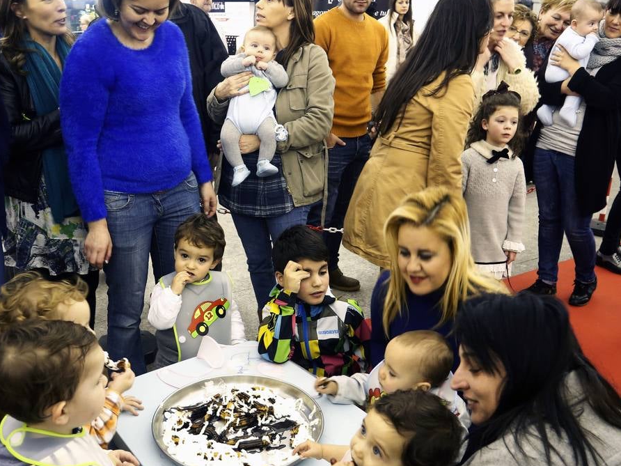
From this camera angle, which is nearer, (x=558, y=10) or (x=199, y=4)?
(x=558, y=10)

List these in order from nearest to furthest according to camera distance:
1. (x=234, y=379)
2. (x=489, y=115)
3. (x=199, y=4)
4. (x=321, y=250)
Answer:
(x=234, y=379) → (x=321, y=250) → (x=489, y=115) → (x=199, y=4)

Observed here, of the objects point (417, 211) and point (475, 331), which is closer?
point (475, 331)

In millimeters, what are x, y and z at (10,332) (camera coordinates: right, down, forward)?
(-626, 208, 1198)

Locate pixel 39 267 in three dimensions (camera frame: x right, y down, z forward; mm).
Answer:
(-1082, 139, 2302)

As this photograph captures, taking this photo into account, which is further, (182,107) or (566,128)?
(566,128)

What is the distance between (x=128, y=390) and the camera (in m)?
1.74

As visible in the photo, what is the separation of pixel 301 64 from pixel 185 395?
1.63 m

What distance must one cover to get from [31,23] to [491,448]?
205cm

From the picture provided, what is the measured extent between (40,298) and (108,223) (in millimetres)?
615

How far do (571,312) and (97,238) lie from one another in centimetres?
282

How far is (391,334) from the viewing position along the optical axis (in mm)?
1984

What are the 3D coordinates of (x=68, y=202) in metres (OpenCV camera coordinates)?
(-0.94, -0.12, 2.25)

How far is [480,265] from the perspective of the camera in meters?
3.21

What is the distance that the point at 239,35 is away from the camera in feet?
24.1

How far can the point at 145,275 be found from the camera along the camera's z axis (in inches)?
93.8

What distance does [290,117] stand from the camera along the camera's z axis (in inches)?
107

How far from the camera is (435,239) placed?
178 centimetres

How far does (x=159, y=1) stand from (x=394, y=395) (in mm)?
1538

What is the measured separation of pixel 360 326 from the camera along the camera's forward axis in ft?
7.17

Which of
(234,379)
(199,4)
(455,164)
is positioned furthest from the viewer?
(199,4)

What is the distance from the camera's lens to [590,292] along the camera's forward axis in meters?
3.77

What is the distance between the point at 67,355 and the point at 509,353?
87 centimetres
